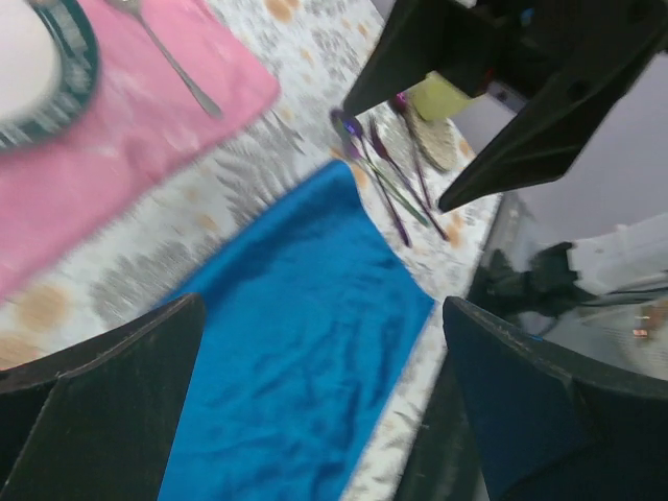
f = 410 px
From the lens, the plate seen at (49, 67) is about 311 mm away.
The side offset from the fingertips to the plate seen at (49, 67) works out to 213 mm left.
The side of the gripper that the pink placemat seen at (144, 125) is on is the left.
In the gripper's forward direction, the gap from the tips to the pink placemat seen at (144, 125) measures 220 mm.
